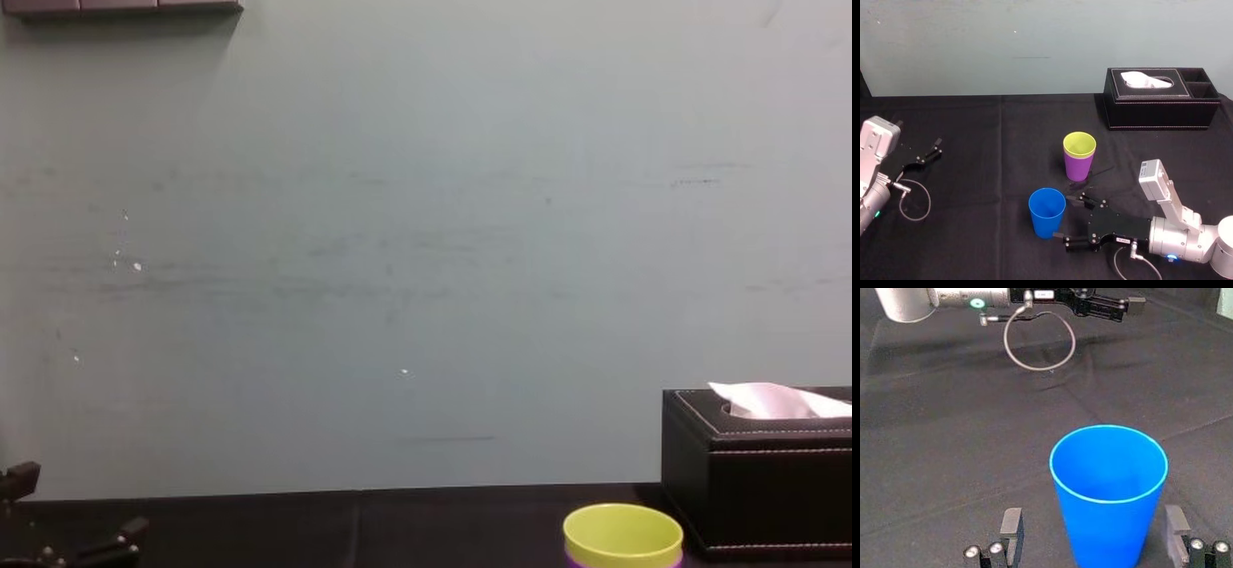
How far away from the viewer does the spot at (962,546) sit, in inches?
9.9 inches
How far does the camera sit from the spot at (950,411), in inches?
15.7 inches
Tell me the distance from the viewpoint to the spot at (1181,504). Give it in inches.
10.3 inches
distance the spot at (962,546) and the spot at (1195,324)
Give it in inches.
20.2 inches
